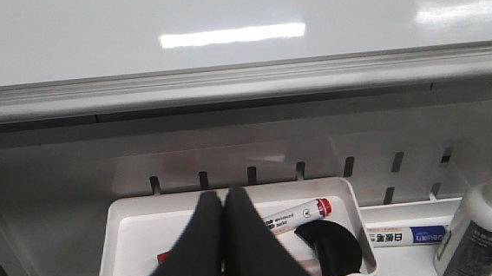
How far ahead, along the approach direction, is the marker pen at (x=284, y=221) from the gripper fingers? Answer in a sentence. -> Only counting the approach direction, the marker pen at (x=284, y=221) is forward of the fingertip plane by 197 mm.
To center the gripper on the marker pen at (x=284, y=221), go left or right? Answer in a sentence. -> The side of the gripper that the marker pen at (x=284, y=221) is on is the right.
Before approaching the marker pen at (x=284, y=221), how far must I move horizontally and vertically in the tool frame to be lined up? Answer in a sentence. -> Aligning the claw with the marker pen at (x=284, y=221) in the gripper's own frame takes 52 mm to the right and 142 mm down.
